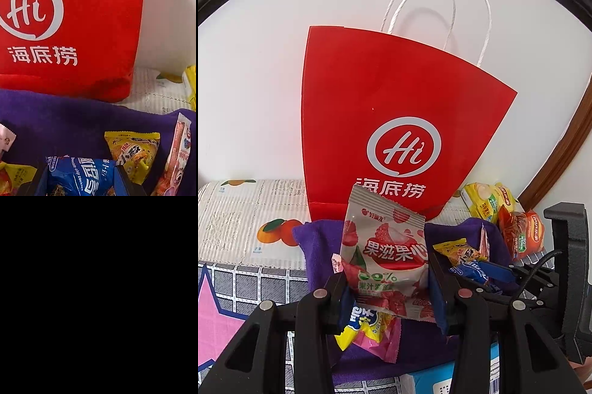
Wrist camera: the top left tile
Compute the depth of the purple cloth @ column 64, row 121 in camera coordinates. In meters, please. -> About 0.213 m.
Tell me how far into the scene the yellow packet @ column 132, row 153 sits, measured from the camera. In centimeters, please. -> About 15.2 cm.
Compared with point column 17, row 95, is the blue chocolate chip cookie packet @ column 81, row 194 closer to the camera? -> Yes.
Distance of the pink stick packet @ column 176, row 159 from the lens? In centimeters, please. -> About 15.8 cm.
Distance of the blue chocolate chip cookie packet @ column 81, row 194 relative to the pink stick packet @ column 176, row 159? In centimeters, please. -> About 11.8 cm.
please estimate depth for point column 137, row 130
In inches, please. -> About 8.0 in.
